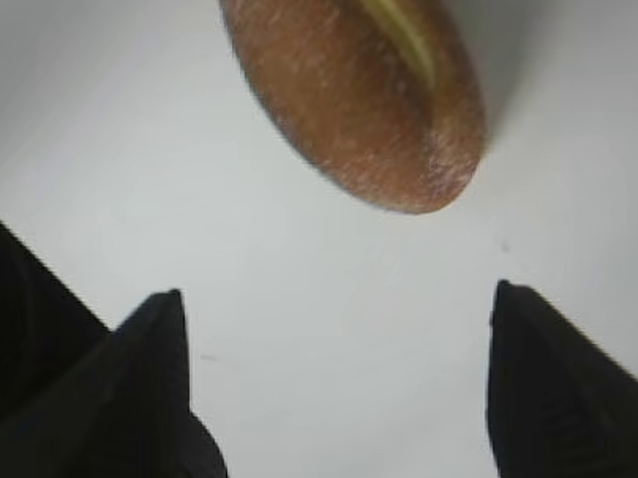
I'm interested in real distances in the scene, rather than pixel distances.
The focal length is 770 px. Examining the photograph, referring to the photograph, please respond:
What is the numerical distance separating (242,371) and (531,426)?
0.229 m

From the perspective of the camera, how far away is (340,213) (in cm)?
29.3

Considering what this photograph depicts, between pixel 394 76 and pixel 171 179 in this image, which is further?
pixel 171 179

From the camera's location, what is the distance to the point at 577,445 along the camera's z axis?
0.084 meters

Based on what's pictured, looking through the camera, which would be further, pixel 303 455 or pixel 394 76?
pixel 303 455

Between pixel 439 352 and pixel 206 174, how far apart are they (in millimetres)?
113

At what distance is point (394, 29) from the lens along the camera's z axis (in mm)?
204

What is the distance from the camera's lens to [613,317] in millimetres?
288

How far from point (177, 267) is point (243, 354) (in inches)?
1.74

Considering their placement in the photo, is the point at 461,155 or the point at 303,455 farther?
the point at 303,455

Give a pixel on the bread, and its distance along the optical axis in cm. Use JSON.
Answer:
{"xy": [348, 38], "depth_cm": 20.4}

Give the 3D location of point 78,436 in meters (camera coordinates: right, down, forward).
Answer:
(-0.024, 0.020, 0.081)

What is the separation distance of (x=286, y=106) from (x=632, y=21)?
4.92 inches

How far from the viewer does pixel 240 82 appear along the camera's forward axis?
283 millimetres

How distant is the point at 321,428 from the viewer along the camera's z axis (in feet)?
1.057

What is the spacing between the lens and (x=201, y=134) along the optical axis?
29.1 cm

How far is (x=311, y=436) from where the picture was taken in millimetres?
324

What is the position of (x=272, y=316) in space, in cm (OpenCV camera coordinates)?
(-1.8, 3.0, 31.0)
